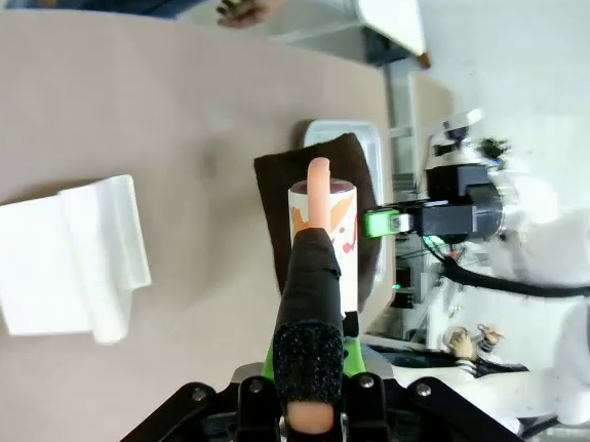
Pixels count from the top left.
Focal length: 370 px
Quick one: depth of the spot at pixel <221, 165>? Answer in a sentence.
I'd estimate 43.4 centimetres.
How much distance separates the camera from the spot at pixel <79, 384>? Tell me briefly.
Depth: 28.0 centimetres.
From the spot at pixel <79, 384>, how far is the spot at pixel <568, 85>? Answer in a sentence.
The distance is about 378.2 centimetres.
